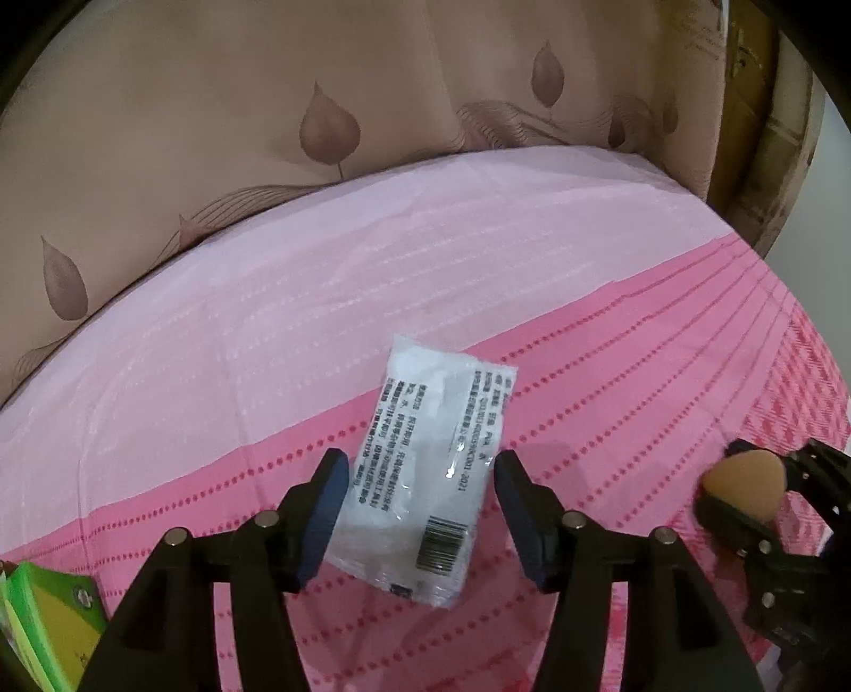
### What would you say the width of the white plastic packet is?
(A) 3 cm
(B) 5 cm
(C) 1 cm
(B)

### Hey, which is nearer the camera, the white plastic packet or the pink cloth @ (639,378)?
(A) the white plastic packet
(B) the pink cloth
(A)

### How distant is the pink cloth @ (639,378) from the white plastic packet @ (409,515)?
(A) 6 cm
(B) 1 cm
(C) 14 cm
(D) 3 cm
(C)

